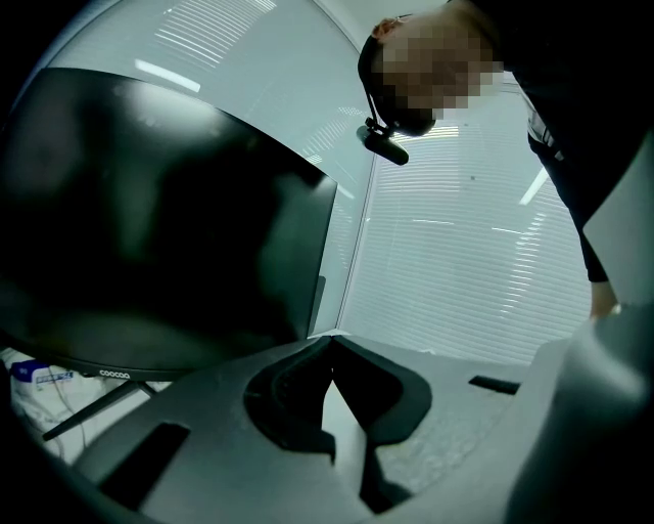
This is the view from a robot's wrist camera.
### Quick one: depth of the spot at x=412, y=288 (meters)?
Depth: 0.612 m.

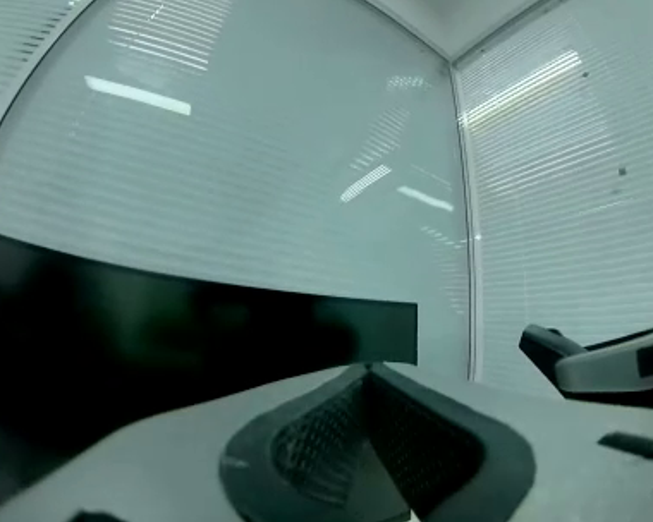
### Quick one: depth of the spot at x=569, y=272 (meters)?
Depth: 0.525 m.

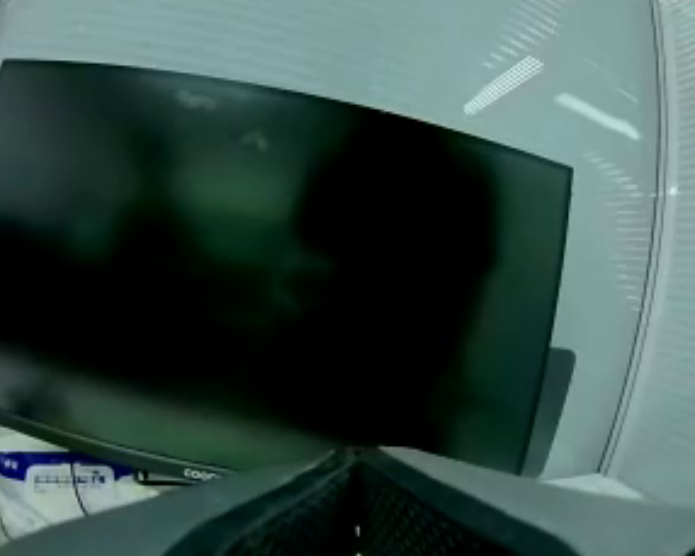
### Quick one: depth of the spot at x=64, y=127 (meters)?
Depth: 0.280 m.

